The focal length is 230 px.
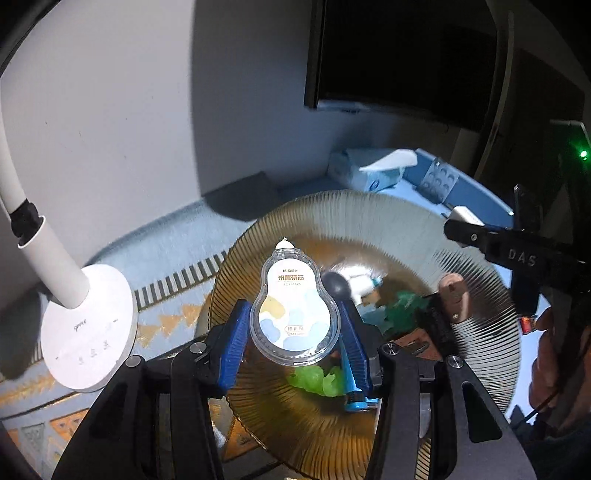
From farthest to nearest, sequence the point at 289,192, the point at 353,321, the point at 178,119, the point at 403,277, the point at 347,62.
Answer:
1. the point at 289,192
2. the point at 403,277
3. the point at 178,119
4. the point at 347,62
5. the point at 353,321

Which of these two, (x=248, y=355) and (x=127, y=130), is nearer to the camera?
(x=248, y=355)

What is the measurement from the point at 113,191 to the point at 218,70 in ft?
0.605

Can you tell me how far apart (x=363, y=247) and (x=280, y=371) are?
17.3 centimetres

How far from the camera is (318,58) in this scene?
5.91 inches

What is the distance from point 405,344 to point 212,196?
29.1 cm

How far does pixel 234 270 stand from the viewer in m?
0.164

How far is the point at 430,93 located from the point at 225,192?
1.246ft

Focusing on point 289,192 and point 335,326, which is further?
point 289,192

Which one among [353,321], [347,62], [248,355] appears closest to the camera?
[353,321]

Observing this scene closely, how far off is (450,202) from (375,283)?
321mm

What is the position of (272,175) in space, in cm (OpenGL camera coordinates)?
(-3.2, 11.0, -34.2)

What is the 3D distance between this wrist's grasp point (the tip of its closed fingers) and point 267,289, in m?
0.019

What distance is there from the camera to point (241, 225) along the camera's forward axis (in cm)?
29.5

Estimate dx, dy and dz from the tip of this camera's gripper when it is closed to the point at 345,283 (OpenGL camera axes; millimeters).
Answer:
(48, 2, -68)

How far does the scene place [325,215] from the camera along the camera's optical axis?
0.237 metres

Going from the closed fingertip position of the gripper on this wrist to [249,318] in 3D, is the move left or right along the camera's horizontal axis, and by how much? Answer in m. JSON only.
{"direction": "left", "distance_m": 0.023}

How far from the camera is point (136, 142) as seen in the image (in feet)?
0.613

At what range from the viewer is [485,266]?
17.9 cm

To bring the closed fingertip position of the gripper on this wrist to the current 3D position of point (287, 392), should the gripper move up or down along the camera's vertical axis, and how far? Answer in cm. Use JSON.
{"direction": "down", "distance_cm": 7.6}

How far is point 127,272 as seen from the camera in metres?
0.221

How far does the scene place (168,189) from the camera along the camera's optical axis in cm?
25.1

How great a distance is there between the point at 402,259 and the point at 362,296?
0.266ft

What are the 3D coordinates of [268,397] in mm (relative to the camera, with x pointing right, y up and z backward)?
(-16, -101, -128)

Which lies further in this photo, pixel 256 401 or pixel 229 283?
pixel 229 283

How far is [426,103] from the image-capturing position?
279 millimetres

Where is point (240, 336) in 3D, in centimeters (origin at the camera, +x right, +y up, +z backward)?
(-2.5, -4.3, -9.9)
